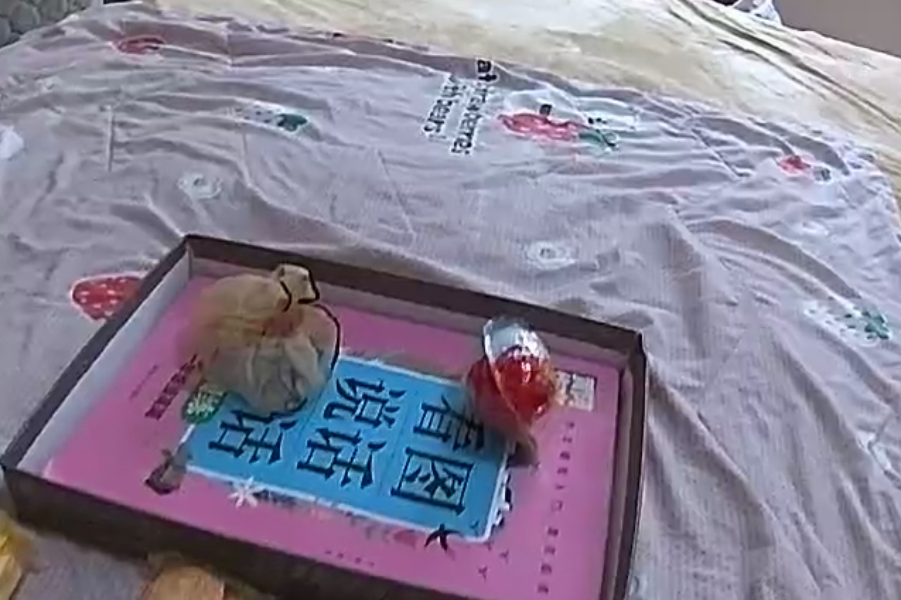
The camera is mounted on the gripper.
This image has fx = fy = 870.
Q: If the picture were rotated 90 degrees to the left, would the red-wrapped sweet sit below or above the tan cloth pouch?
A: above
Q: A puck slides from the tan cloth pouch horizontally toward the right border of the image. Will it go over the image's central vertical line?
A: yes
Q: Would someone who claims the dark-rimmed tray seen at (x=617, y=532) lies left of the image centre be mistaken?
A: yes
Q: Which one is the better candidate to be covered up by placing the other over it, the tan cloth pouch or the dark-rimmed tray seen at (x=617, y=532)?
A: the tan cloth pouch
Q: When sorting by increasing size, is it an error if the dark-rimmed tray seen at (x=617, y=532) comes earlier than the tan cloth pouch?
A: yes
